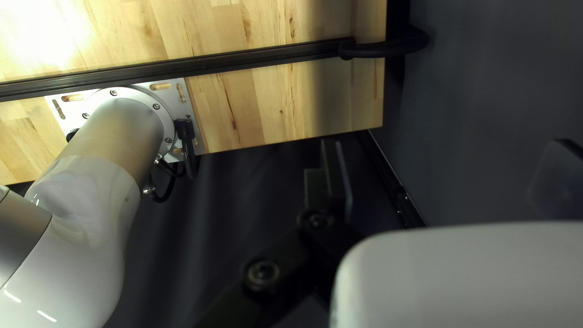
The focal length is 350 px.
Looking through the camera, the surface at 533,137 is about 344mm away.
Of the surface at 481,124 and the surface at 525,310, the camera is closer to the surface at 525,310.
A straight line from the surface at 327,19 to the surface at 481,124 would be 234mm long.
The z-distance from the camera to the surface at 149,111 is 463mm.
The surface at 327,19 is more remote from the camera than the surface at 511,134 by 83mm.
